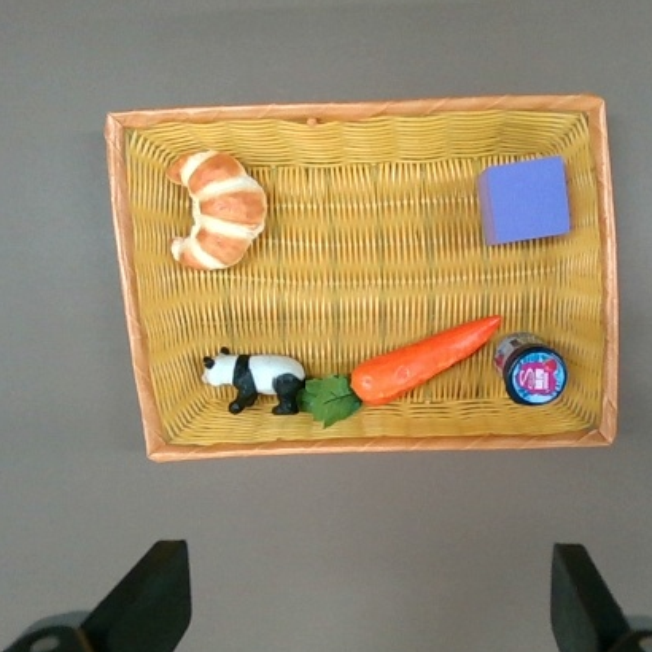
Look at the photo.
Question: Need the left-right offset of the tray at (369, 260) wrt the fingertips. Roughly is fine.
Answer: It's 26 millimetres left.

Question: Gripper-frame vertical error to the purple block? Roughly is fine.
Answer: Moving 152 millimetres up aligns it.

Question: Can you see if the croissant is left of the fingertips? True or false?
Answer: True

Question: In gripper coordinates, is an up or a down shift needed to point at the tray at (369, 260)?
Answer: Move up.

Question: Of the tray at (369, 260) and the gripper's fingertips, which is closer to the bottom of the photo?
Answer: The gripper's fingertips are closer to the bottom edge than the tray at (369, 260).

